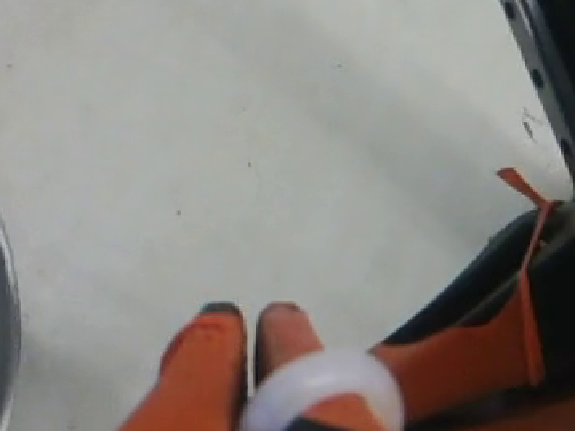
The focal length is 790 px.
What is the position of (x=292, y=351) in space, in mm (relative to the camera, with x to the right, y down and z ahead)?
(1, 17, 99)

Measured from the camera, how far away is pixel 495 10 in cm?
54.0

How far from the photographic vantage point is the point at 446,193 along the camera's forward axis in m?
0.466

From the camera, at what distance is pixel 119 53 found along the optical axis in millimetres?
362

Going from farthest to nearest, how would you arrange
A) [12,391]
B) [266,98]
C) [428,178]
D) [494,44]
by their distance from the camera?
[494,44]
[428,178]
[266,98]
[12,391]

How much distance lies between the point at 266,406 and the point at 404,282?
349mm

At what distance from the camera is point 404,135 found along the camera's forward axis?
45.8cm

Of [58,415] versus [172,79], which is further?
[172,79]

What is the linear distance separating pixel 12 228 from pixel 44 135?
0.043 m

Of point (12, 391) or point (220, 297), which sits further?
point (220, 297)

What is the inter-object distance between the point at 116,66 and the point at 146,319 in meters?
0.117

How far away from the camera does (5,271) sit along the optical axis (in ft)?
0.976

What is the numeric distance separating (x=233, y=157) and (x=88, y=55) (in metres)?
0.085

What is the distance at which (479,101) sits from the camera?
19.93 inches

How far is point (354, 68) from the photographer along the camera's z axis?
44.9cm

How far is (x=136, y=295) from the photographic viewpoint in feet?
1.110

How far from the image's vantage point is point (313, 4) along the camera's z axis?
1.450 ft

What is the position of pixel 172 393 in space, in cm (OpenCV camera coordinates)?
(-1.3, 2.0, 8.9)

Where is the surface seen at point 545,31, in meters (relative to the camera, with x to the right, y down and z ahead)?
(0.050, -0.036, 0.153)

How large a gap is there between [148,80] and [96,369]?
13.4 centimetres

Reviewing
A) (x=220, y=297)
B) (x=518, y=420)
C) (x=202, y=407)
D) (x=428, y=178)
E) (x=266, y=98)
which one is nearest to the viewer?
(x=202, y=407)

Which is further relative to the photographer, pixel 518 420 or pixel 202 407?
pixel 518 420
